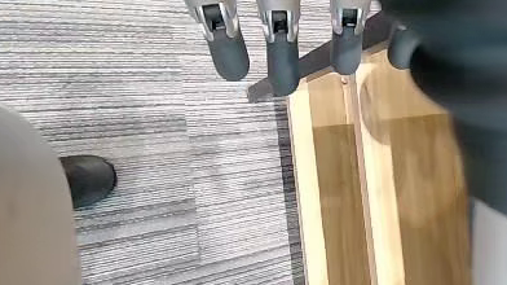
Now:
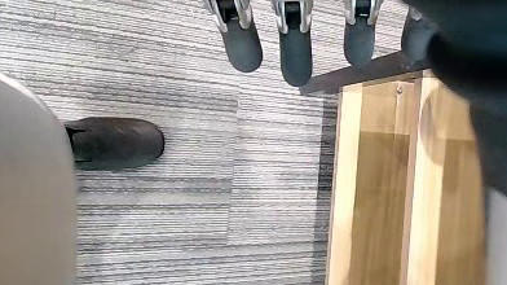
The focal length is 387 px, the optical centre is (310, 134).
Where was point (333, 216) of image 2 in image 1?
[301, 217]
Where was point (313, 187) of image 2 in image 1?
[279, 191]
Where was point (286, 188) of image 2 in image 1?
[252, 197]
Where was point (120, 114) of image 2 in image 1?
[64, 153]
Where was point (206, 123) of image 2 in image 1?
[157, 147]
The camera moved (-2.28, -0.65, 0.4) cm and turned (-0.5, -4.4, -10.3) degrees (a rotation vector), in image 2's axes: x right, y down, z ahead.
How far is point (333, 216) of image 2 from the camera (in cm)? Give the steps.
In image 1: (301, 217)
Lens distortion: small
Corrected for the turn = (301, 217) rotated by (0.5, 4.4, 10.3) degrees = (316, 213)
Disparity in x = 316 - 333 = -17 px
Pixels from centre = 316 - 310 = 6 px
Depth = (focal length * move right - pixels from centre * move ahead) / disparity = (387 * (-2.28) - 6 * 0.4) / (-17) = (-882.36 - 2.4) / (-17) = -884.76 / (-17) = 52.0 cm
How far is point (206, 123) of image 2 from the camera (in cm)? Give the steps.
In image 1: (157, 147)
Lens distortion: small
Corrected for the turn = (157, 147) rotated by (0.5, 4.4, 10.3) degrees = (191, 119)
Disparity in x = 191 - 206 = -15 px
Pixels from centre = 191 - 310 = -119 px
Depth = (focal length * move right - pixels from centre * move ahead) / disparity = (387 * (-2.28) - (-119) * 0.4) / (-15) = (-882.36 - (-47.6)) / (-15) = -834.76 / (-15) = 55.7 cm
